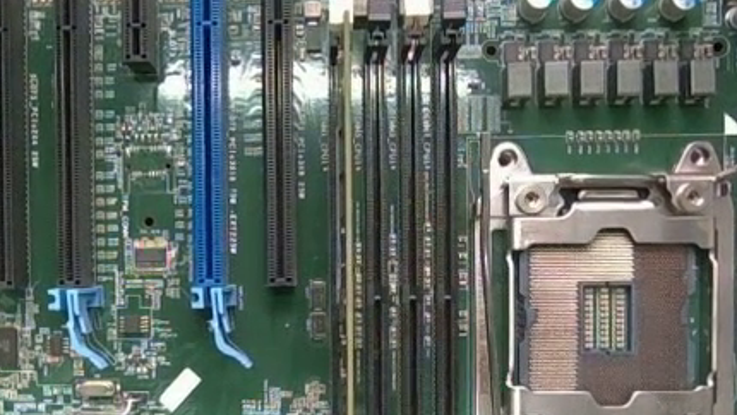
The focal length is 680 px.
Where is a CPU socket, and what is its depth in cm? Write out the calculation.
Position in the image: (612, 371)
Endpoints: (479, 317), (734, 314)
Size in pixels = sqrt((734 - 479)^2 + (317 - 314)^2) = 255 px
Physical size: about 7.5 cm
Distance from the camera = focal length * physical size / size in pixels = 680 * 7.5 / 255 = 20.0 cm
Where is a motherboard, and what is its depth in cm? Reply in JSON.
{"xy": [460, 259], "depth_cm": 19.9}
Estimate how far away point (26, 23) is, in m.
0.20
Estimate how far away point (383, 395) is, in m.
0.20
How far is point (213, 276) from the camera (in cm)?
19.4
